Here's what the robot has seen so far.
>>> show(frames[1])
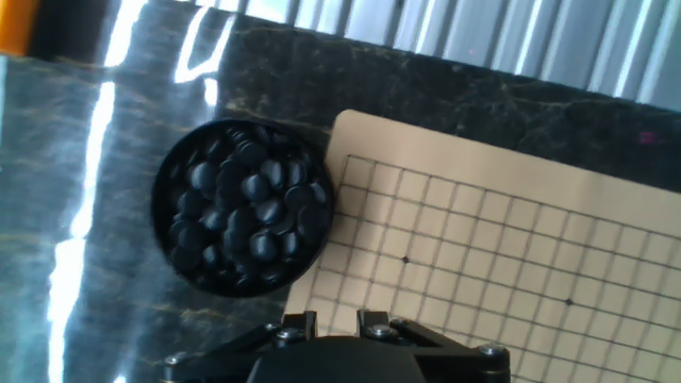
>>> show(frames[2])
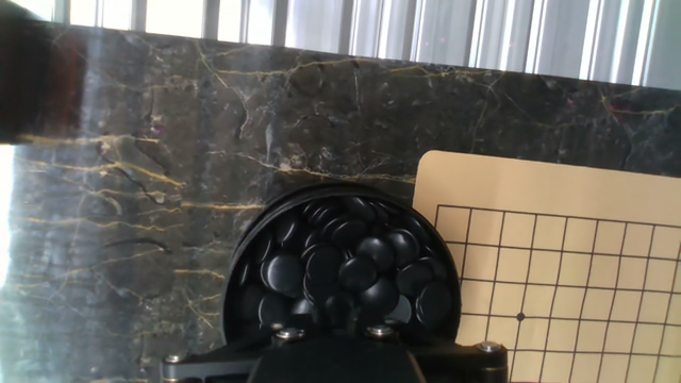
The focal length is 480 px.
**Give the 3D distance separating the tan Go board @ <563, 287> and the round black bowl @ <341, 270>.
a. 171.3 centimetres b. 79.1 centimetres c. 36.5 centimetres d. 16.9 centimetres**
d

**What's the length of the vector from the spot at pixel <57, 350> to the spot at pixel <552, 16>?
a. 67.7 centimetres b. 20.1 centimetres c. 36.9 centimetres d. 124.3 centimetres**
c

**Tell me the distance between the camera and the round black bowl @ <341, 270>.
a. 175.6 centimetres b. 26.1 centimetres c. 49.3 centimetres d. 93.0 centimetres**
b

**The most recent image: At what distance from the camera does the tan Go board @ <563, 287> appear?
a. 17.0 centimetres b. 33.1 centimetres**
b

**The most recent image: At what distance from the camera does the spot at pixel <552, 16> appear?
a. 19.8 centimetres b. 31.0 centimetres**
b

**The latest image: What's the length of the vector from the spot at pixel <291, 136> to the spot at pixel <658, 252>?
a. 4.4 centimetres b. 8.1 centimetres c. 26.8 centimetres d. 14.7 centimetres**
c

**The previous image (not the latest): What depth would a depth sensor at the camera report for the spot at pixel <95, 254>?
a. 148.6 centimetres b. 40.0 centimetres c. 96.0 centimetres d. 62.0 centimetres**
b

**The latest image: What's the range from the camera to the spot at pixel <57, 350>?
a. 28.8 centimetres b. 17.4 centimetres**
a

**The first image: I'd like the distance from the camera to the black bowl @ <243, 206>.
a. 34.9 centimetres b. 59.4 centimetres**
a

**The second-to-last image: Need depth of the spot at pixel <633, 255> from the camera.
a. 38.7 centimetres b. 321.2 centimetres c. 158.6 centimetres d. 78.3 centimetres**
a

